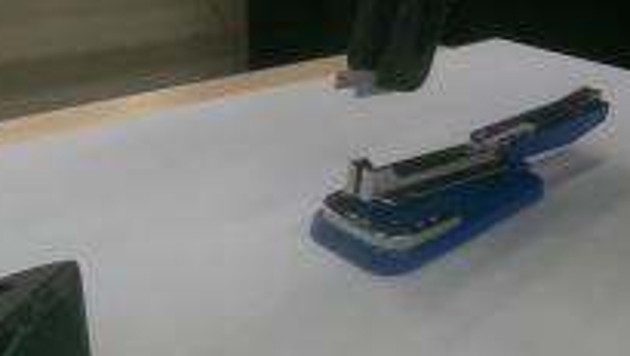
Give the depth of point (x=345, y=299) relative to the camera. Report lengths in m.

About 0.269 metres.

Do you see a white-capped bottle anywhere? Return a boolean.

False

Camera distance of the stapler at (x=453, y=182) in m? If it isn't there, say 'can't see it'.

About 0.320 metres.

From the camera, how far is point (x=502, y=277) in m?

About 0.287 metres.

